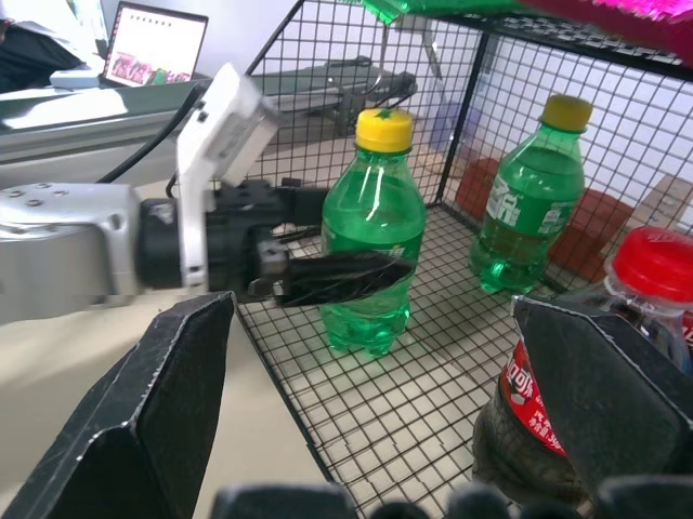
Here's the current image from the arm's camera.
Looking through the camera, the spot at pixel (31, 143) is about 376 millimetres away.
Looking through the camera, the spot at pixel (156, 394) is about 61 millimetres away.
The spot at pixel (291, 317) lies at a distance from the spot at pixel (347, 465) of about 118 millimetres.
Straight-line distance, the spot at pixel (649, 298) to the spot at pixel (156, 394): 163 millimetres.
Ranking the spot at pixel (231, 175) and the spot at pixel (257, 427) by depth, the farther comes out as the spot at pixel (257, 427).
